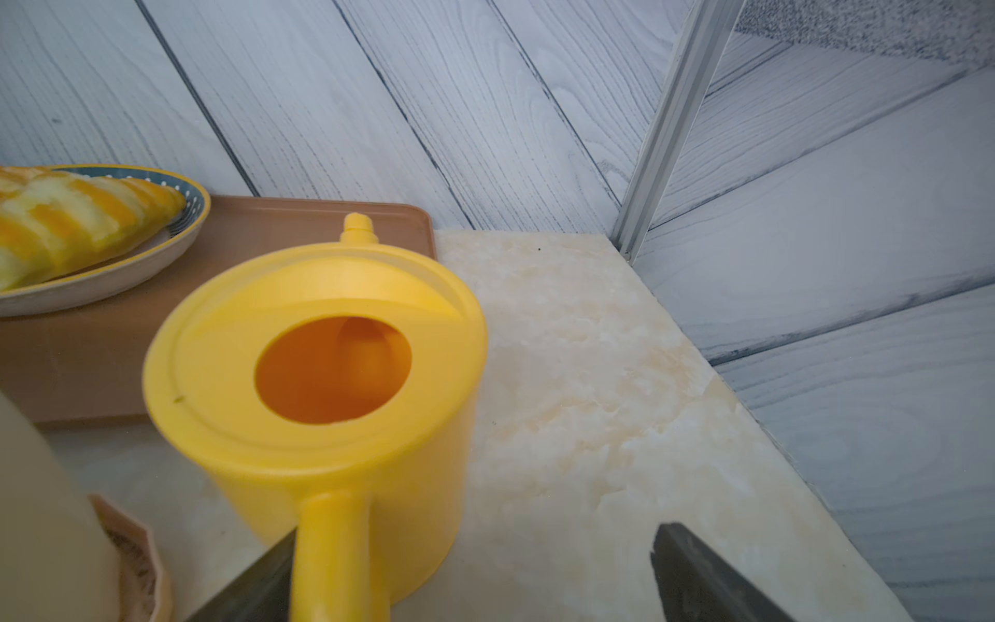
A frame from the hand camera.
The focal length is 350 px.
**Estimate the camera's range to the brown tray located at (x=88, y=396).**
19.9 cm

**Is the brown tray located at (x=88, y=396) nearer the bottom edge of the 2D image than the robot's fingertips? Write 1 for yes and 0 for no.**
0

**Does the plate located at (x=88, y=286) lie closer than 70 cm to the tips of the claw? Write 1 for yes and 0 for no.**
1

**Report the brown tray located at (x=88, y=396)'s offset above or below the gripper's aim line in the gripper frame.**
3.1 cm down

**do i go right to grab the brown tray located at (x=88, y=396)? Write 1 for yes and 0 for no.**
0

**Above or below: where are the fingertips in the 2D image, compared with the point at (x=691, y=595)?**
above

